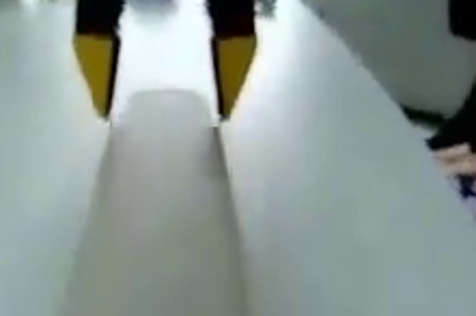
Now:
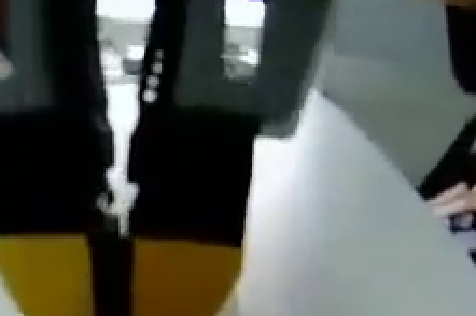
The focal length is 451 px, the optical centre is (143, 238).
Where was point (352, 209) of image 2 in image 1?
[357, 161]
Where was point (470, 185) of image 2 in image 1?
[475, 148]
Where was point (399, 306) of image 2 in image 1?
[407, 285]
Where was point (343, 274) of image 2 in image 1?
[350, 243]
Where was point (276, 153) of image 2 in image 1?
[275, 88]
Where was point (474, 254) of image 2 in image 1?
out of view
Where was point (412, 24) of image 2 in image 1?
out of view
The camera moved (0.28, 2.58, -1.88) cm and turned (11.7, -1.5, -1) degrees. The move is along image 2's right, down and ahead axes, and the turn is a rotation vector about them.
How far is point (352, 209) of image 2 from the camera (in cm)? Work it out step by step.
Same point in image 1: (357, 161)
Lens distortion: too large to triangulate
Estimated depth ≈ 27.6 cm
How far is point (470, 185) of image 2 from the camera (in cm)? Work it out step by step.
Same point in image 1: (475, 148)
Lens distortion: too large to triangulate
Estimated depth ≈ 28.7 cm
